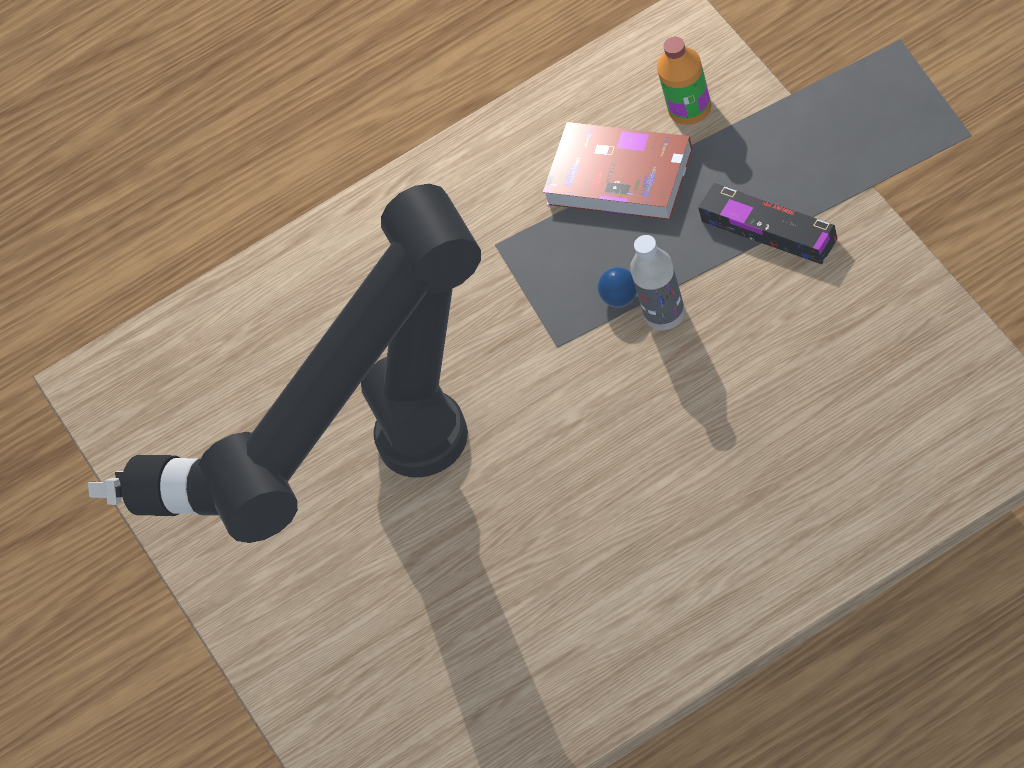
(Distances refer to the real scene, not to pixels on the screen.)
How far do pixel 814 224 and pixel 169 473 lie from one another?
99.2cm

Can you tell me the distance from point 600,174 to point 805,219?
31.6cm

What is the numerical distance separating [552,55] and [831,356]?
147.0 cm

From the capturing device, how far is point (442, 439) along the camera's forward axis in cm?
479.5

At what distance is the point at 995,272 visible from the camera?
18.672 feet

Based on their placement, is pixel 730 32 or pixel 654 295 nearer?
pixel 654 295

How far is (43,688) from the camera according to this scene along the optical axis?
5.62 meters

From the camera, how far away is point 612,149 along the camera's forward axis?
5041 mm

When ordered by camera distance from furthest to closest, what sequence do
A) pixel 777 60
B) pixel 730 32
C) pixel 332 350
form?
pixel 777 60 > pixel 730 32 > pixel 332 350

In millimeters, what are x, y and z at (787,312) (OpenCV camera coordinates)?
(382, -99, 4864)

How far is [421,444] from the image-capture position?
4.78 m

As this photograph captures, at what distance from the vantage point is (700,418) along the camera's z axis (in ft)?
15.74

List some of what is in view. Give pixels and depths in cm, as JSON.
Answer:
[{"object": "box", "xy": [768, 223], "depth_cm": 490.9}]

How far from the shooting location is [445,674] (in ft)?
15.27

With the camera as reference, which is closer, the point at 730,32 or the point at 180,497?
the point at 180,497

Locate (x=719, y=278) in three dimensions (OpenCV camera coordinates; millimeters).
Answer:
(291, -148, 4919)

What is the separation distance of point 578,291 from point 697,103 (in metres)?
0.34

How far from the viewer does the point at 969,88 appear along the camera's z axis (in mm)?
5907
